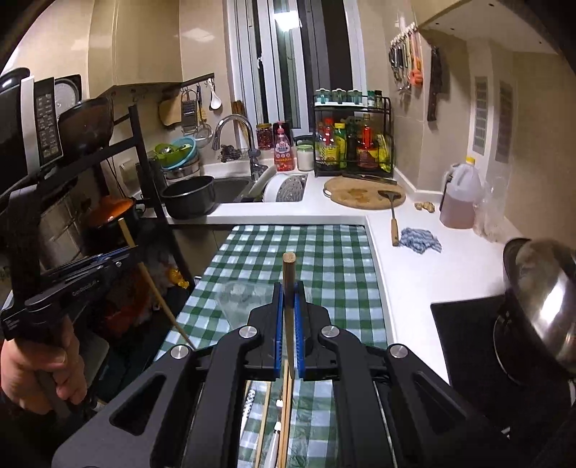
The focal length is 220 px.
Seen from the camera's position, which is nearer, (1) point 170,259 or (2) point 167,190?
(2) point 167,190

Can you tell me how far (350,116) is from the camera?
1012 millimetres

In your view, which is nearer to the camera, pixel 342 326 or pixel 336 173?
pixel 342 326

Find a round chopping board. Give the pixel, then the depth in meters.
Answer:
(360, 194), 0.821 meters

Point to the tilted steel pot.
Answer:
[540, 306]

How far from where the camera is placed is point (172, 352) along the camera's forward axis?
6.3 cm

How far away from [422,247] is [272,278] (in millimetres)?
422

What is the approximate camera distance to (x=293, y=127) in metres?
1.218

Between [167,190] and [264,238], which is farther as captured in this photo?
[167,190]

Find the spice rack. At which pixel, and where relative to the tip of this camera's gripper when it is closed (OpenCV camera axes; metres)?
[351, 144], offset (0.324, -0.502, 0.901)

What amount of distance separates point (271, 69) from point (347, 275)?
3.975 ft

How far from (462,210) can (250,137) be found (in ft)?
3.286

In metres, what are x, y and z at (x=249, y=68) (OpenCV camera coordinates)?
(-0.236, -1.024, 1.057)

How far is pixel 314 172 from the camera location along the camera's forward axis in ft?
3.783

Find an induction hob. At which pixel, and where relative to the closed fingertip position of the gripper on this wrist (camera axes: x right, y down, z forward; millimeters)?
[464,335], offset (348, 160, 168)

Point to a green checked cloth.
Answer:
(288, 252)

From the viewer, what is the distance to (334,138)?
99.9 centimetres

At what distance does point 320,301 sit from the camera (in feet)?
1.651

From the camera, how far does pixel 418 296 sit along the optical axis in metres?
0.410

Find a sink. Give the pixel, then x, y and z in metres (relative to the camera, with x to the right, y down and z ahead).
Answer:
[230, 189], at (-0.288, -0.234, 1.080)

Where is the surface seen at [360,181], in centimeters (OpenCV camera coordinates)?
(32.7, -24.6, 94.3)

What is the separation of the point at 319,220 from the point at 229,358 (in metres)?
0.718

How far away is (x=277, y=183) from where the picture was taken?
0.902m
